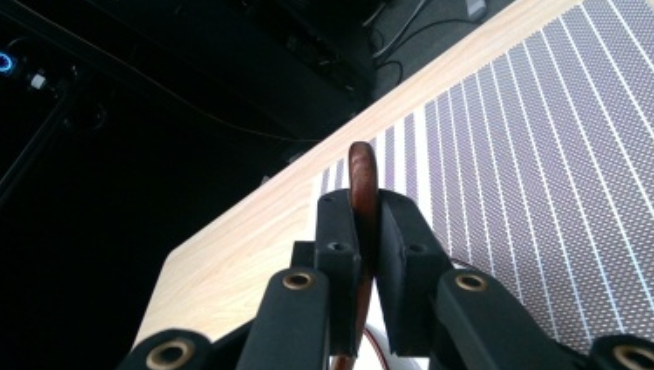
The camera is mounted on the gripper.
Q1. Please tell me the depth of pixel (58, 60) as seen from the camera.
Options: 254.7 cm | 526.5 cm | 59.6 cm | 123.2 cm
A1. 123.2 cm

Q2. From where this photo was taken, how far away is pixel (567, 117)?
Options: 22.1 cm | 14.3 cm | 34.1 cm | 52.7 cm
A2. 22.1 cm

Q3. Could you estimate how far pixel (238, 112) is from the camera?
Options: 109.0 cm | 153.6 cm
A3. 153.6 cm

